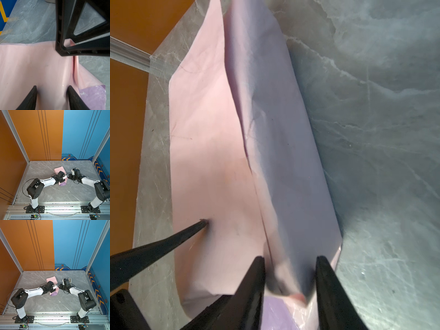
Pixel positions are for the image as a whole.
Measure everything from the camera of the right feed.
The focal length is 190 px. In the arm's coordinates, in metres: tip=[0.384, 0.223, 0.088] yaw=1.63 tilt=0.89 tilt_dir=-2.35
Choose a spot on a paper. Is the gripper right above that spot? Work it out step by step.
Paper: pixel (283, 160)
Going straight down, the gripper lands at: (287, 265)
Offset right in the image: about -0.010 m
Offset up in the image: about 0.053 m
Image right, in the arm's axes = (cos(yaw), sin(yaw)) = (cos(1.63), sin(1.63)) = (-0.059, 0.998)
Image up, in the arm's axes = (-sin(yaw), cos(yaw)) = (-0.998, -0.059)
Move = offset right * image right + offset up * image up = -0.010 * (-0.059, 0.998) + 0.053 * (-0.998, -0.059) = (-0.052, -0.013) m
New position = tip + move = (0.384, 0.223) + (-0.052, -0.013) = (0.332, 0.210) m
Distance to move = sqrt((-0.052)^2 + (-0.013)^2) = 0.054 m
Lined up (within 0.02 m)? 0.054 >= 0.02, so no
